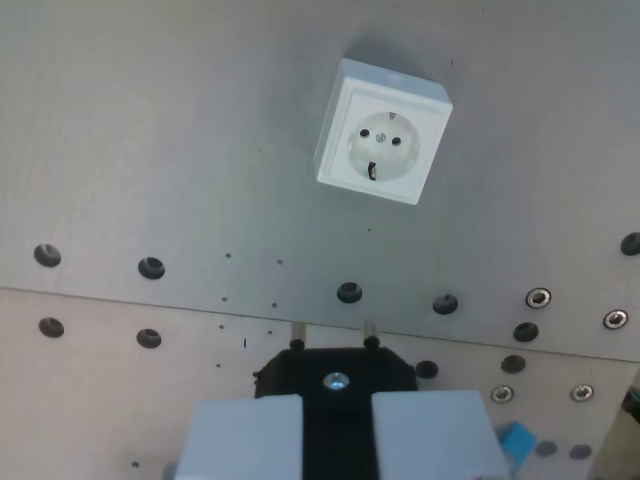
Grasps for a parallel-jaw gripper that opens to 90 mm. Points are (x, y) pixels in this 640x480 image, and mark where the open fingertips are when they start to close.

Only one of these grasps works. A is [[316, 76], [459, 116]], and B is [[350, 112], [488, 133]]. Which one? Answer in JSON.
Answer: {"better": "A", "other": "finger_hits_object"}

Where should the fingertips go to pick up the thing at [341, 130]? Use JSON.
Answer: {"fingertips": [[310, 111], [445, 145]]}

